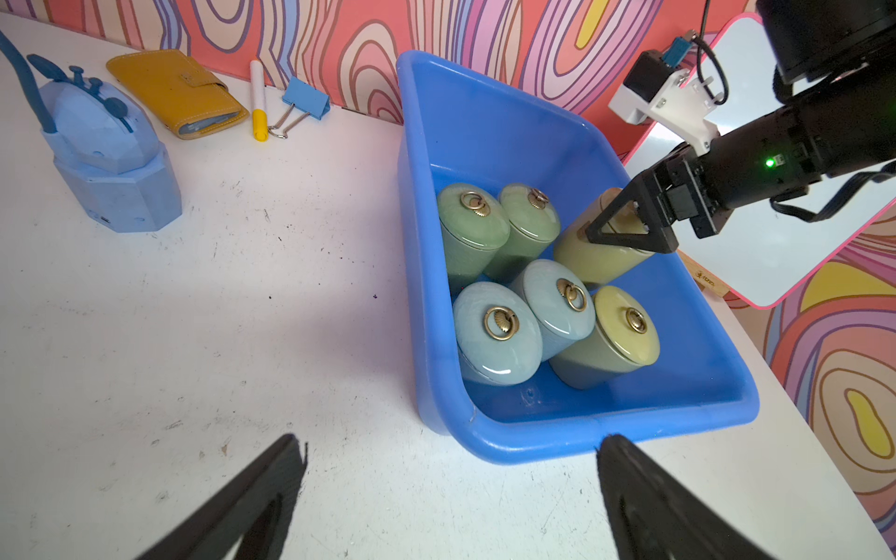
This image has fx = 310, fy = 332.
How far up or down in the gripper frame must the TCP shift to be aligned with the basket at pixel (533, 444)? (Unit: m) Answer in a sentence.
The up/down offset of the basket at pixel (533, 444) from the tool axis, in gripper coordinates, is 0.061 meters down.

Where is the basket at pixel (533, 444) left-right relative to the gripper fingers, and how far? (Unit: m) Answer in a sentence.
The side offset from the fingertips to the basket at pixel (533, 444) works out to 0.044 meters right.

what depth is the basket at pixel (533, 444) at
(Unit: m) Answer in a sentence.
The basket at pixel (533, 444) lies at roughly 0.165 meters from the camera.

